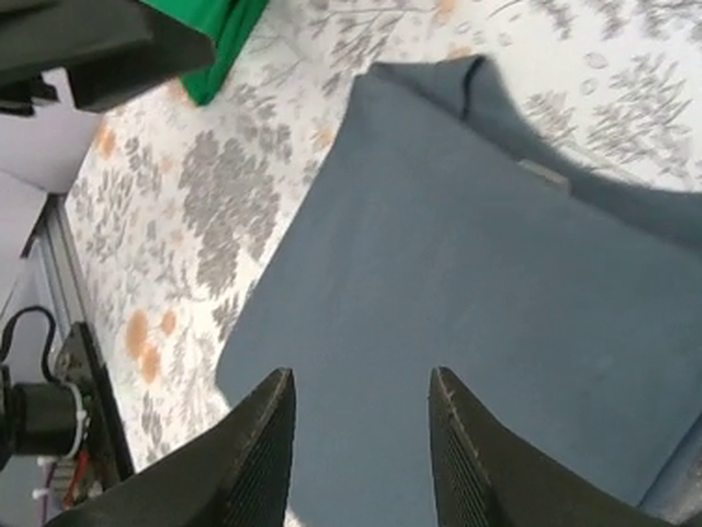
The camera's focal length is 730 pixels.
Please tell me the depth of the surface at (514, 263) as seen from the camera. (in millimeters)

286mm.

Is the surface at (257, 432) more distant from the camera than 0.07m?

Yep.

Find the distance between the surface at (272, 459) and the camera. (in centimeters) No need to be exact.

11cm.

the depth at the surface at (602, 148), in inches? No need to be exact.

12in.

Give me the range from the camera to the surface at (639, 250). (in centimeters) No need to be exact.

25cm.

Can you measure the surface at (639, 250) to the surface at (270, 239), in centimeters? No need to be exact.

27cm.

